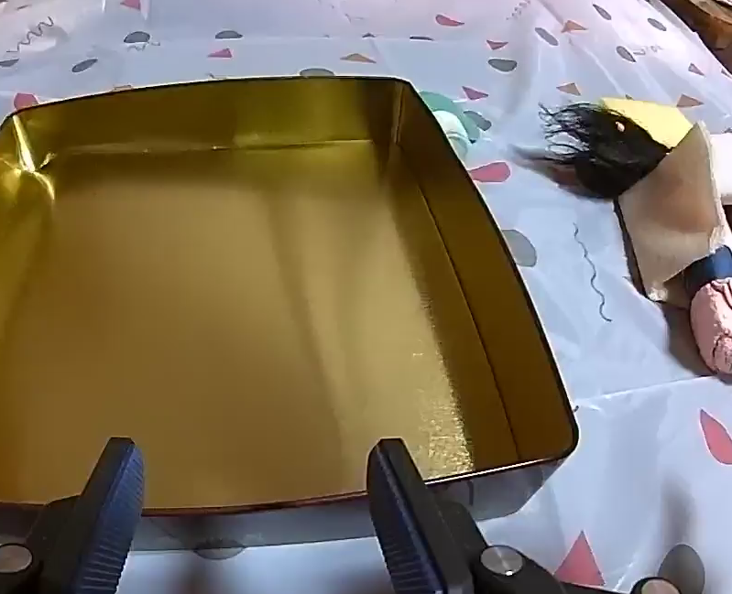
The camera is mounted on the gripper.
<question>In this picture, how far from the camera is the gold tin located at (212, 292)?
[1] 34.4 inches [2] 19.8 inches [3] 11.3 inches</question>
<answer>[3] 11.3 inches</answer>
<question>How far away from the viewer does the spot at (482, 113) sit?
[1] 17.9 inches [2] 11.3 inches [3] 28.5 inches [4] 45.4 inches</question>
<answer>[1] 17.9 inches</answer>
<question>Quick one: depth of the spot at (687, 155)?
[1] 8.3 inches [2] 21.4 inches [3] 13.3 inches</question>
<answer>[3] 13.3 inches</answer>
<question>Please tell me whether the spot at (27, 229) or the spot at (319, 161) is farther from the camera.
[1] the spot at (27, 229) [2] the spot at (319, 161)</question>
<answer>[2] the spot at (319, 161)</answer>
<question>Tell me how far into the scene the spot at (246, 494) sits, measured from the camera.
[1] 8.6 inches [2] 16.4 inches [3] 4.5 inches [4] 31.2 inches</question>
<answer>[1] 8.6 inches</answer>
